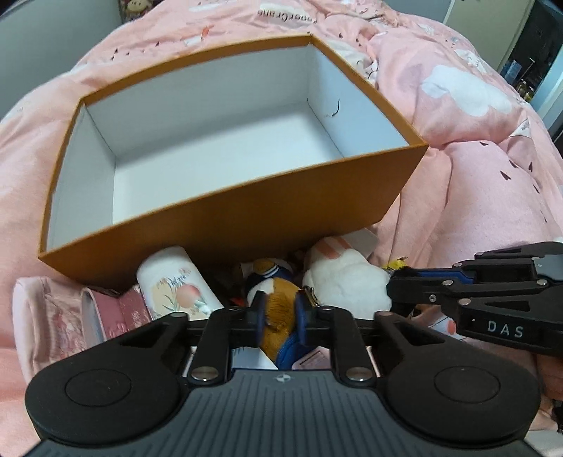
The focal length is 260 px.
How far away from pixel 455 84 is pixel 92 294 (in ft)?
1.585

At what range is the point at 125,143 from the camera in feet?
0.991

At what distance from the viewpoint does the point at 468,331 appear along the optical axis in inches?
4.02

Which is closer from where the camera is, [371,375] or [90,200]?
[371,375]

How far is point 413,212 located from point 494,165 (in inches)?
4.47

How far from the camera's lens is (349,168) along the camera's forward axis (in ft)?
0.534

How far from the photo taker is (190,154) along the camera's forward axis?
1.038ft

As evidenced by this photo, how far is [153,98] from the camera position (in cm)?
26.7

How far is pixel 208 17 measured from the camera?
0.513 m

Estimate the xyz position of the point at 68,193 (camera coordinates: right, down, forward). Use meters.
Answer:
(-0.197, -0.038, 0.180)

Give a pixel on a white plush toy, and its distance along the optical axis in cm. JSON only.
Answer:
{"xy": [346, 283], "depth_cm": 19.2}

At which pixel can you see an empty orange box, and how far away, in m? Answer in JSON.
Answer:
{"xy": [245, 214], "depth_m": 0.171}

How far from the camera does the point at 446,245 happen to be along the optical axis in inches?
8.62

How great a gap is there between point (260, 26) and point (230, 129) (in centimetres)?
45.1

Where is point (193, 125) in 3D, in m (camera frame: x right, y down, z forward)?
(-0.125, -0.153, 0.331)

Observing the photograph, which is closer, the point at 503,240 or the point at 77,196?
the point at 503,240

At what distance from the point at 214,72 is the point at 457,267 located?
0.323 m

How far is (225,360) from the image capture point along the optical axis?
0.065 m

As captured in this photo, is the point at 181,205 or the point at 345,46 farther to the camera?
the point at 345,46
